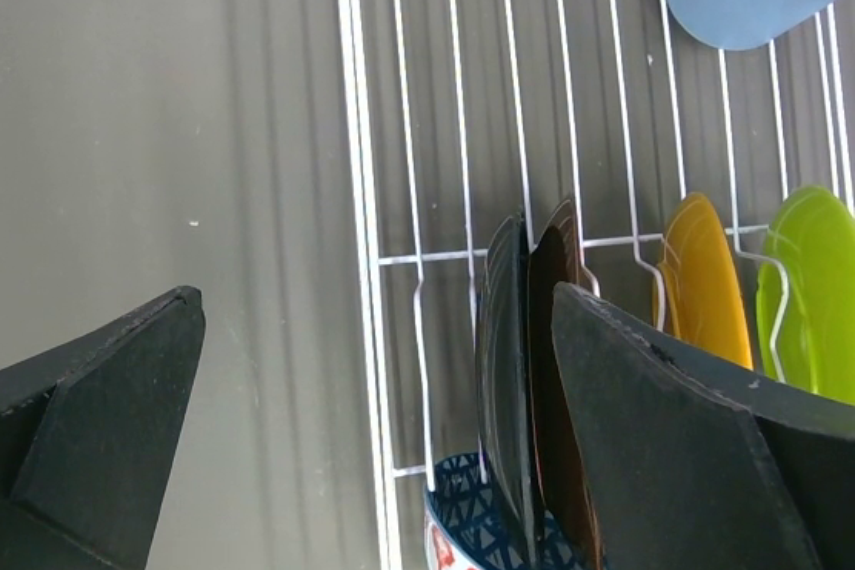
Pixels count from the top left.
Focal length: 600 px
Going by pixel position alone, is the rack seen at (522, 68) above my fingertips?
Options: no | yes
yes
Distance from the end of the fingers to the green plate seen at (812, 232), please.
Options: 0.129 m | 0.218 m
0.218 m
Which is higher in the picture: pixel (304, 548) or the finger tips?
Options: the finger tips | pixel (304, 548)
the finger tips
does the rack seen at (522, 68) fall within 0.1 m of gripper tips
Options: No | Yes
No
